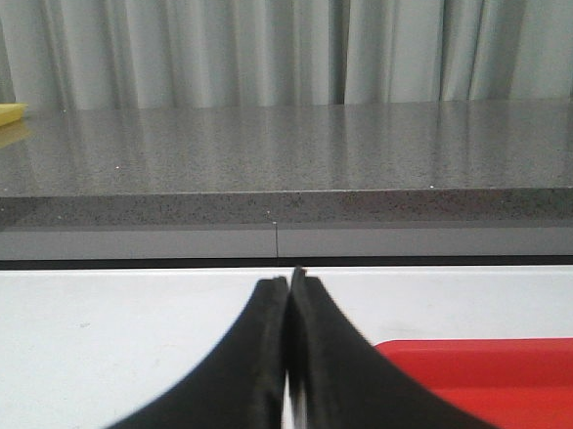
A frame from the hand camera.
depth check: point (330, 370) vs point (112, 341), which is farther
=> point (112, 341)
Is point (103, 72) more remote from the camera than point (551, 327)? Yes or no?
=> yes
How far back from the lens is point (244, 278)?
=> 21.8 in
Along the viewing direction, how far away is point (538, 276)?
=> 20.9 in
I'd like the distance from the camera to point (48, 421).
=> 14.4 in
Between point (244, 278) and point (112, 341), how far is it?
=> 6.2 in
